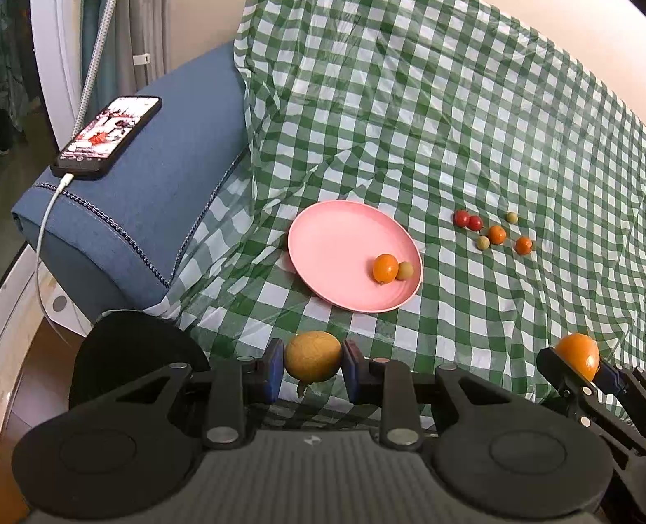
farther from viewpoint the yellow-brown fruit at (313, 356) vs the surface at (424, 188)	surface at (424, 188)
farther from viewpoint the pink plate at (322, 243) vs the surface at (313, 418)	pink plate at (322, 243)
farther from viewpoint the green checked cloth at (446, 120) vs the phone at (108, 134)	green checked cloth
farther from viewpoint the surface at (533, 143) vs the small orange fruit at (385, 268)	surface at (533, 143)
